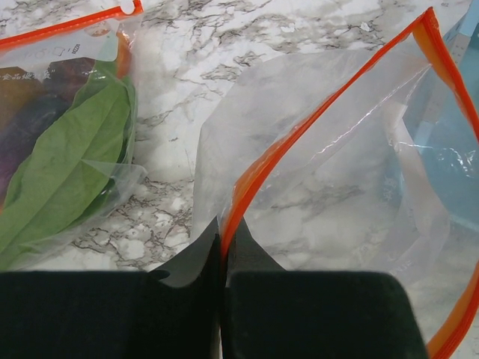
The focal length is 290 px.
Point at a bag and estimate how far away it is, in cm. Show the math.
Location: (310, 153)
Endpoints: (194, 183), (436, 183)
Apparent size = 436 − 194 = 242 px
Physical size ≈ 25.6 cm
Depth = focal length × physical size ÷ apparent size = 290 × 25.6 ÷ 242 = 30.7 cm
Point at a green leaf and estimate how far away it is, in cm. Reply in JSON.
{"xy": [60, 185], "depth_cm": 26.1}
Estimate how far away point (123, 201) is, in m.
0.31
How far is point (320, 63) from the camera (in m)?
0.33
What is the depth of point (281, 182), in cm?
31.8
